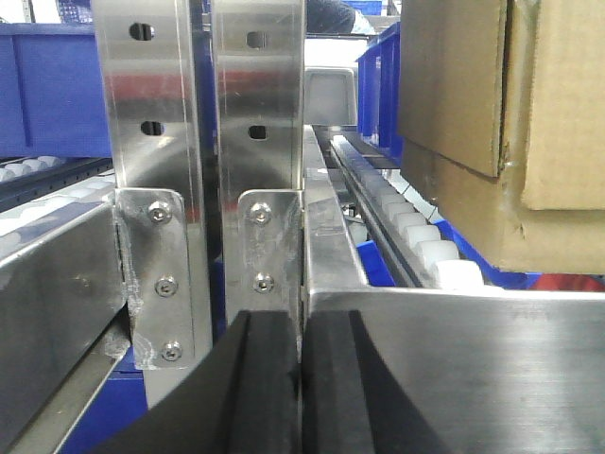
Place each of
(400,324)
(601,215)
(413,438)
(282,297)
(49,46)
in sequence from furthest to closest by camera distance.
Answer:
(49,46) > (282,297) > (601,215) > (400,324) > (413,438)

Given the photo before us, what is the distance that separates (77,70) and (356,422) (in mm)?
656

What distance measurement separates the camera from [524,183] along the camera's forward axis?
245mm

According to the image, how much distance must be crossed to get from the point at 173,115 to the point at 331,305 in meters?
0.16

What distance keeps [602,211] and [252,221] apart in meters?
0.19

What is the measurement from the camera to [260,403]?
0.07 metres

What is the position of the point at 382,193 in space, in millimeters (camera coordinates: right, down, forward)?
(93, -13, 475)

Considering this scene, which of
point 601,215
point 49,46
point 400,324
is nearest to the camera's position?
point 400,324

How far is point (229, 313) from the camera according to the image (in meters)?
0.30

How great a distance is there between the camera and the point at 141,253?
285mm

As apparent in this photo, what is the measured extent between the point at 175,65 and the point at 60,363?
16.2 cm

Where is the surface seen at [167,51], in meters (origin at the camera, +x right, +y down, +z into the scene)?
(-0.065, -0.081, 0.246)

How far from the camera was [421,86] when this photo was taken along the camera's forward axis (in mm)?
425

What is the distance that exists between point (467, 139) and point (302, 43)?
4.80 inches

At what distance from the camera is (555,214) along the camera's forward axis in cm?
24.9

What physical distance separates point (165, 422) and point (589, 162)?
233 millimetres

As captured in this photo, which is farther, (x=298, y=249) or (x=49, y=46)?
(x=49, y=46)

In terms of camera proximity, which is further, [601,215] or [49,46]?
[49,46]

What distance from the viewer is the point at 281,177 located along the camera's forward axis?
0.909 ft

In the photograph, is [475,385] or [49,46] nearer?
[475,385]

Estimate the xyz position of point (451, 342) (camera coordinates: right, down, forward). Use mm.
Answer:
(48, 41, 140)

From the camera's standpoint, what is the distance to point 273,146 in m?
0.27

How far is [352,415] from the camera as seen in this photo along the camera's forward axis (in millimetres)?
71
